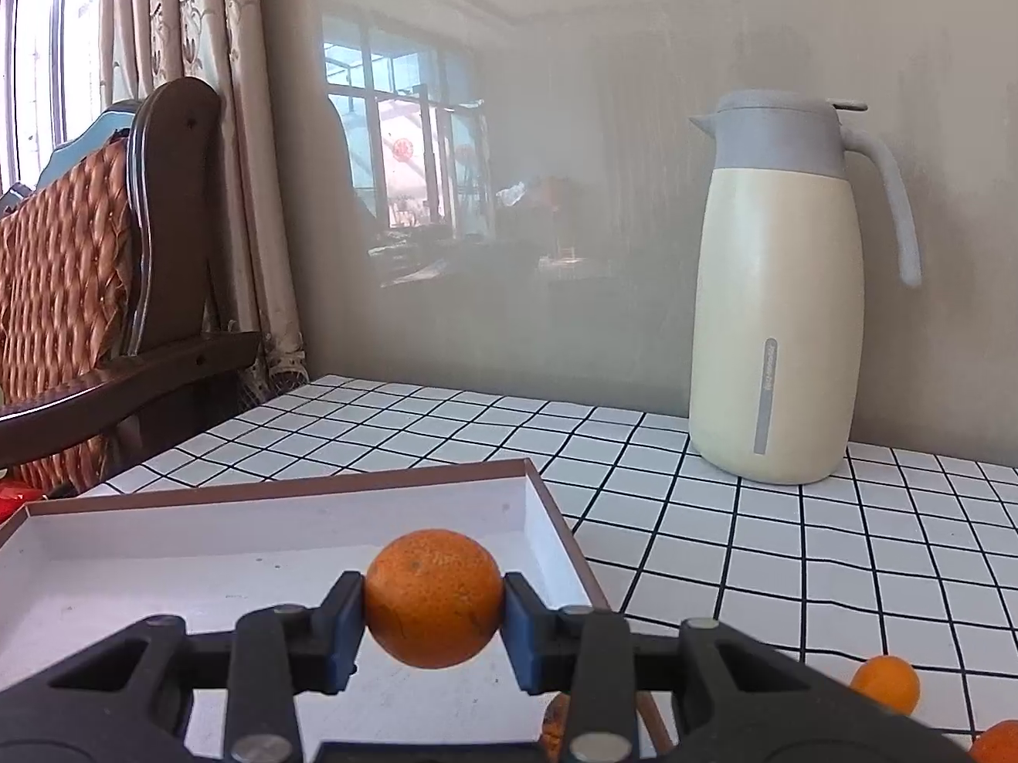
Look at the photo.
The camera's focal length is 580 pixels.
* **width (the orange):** 3.0 centimetres
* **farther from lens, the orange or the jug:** the jug
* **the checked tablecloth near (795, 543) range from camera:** 29.4 centimetres
